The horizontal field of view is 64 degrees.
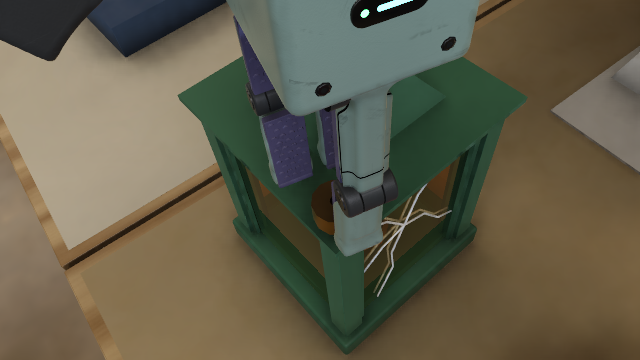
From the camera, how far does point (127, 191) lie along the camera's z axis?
0.500 m

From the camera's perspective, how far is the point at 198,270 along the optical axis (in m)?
0.445

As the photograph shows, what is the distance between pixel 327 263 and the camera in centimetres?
29.7

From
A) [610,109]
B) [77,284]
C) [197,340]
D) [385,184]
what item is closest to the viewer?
[385,184]

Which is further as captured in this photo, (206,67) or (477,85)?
(206,67)

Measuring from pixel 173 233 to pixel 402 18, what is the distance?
0.396 meters

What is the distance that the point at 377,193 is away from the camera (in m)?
0.179

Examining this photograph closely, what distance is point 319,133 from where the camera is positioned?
238 millimetres

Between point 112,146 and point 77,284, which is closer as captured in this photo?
point 77,284

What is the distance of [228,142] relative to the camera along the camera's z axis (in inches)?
11.61

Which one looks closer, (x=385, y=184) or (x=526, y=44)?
(x=385, y=184)

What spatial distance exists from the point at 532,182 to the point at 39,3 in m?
0.446

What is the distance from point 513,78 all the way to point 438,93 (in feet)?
0.952

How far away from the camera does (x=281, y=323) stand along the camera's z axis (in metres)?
0.413

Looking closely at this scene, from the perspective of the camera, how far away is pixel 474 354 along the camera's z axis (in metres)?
0.388

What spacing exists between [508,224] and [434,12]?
36.9cm

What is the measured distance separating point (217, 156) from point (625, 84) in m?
0.428

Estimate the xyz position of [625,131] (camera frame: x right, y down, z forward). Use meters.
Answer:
(0.296, -0.047, 0.494)

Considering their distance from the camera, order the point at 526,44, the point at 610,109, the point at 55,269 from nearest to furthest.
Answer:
the point at 610,109 < the point at 526,44 < the point at 55,269

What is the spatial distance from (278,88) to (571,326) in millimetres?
366

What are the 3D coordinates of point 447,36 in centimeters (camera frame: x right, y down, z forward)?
(3.1, -3.5, 12.4)

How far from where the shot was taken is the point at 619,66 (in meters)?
0.543

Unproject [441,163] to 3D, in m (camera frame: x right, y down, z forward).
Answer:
(0.066, -0.009, 0.276)
